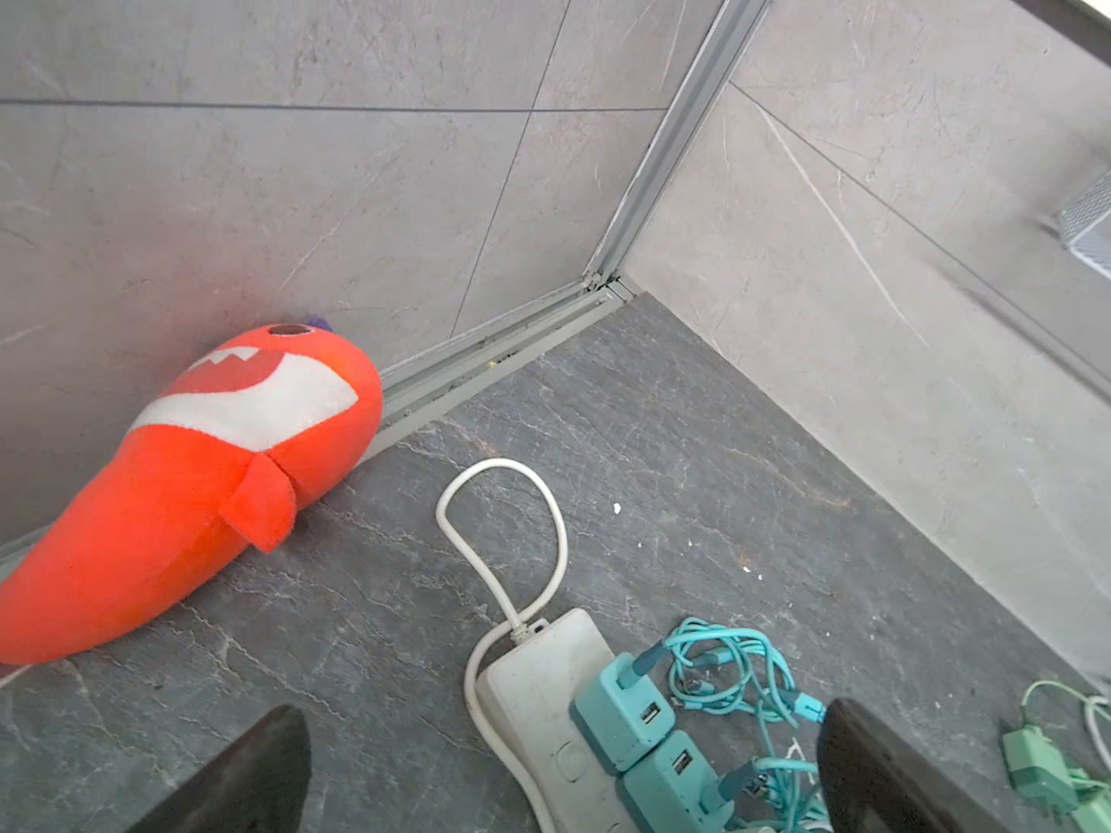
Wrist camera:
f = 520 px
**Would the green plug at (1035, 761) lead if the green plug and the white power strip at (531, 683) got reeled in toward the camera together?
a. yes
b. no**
b

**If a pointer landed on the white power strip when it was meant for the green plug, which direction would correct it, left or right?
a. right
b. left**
a

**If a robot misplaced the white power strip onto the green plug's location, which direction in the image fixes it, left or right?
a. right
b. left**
b

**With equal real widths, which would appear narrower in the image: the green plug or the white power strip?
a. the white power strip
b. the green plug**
b

